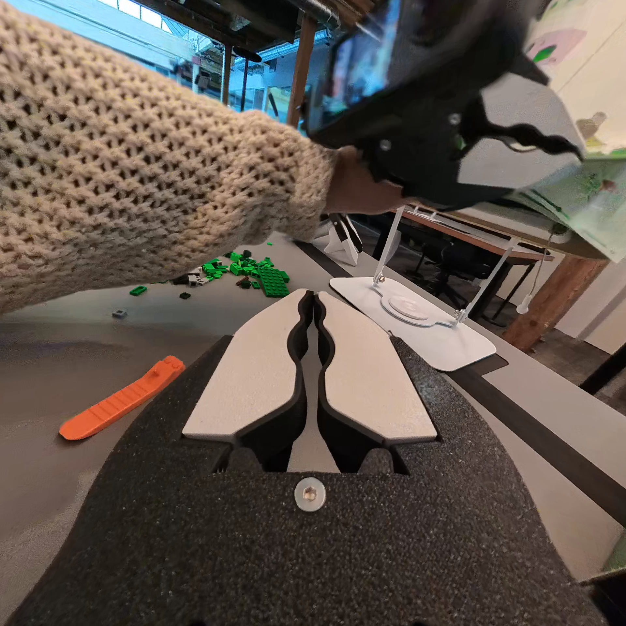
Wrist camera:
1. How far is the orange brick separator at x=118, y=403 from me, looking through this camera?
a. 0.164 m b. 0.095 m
a
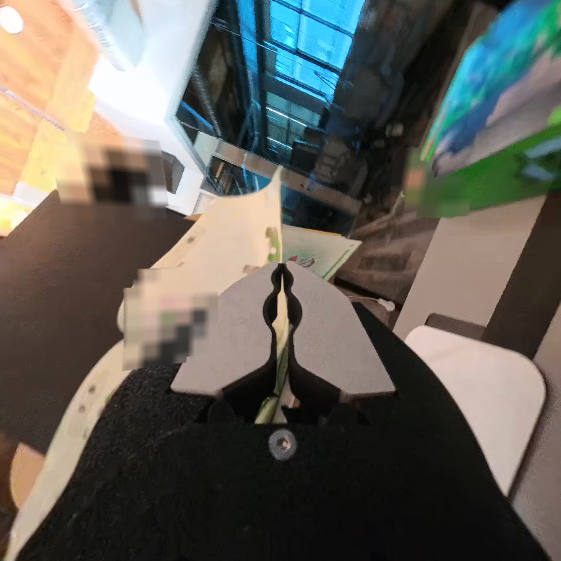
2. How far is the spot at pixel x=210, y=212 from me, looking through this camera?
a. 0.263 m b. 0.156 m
a
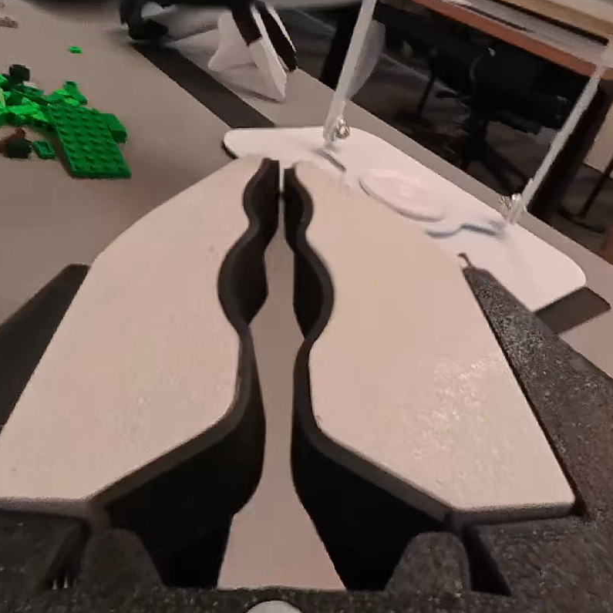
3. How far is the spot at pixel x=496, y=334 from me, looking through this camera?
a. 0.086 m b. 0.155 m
a
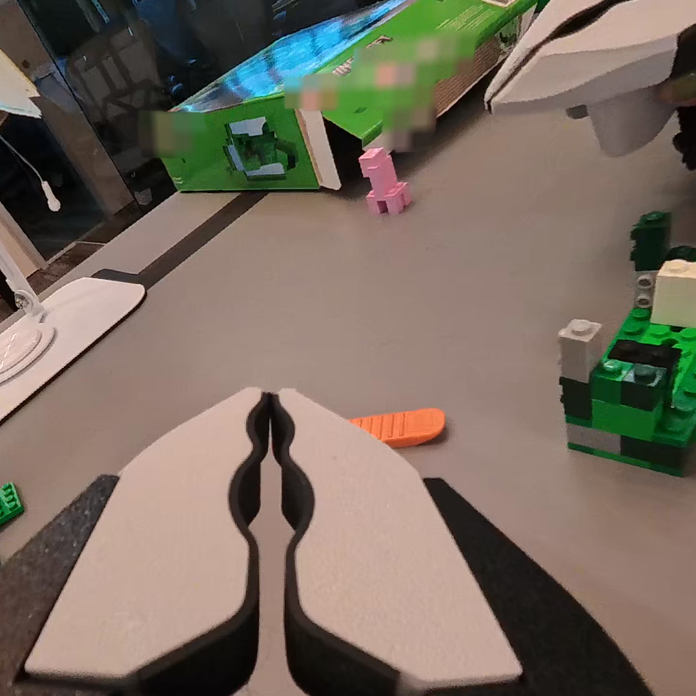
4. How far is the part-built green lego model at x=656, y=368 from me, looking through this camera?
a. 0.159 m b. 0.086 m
a
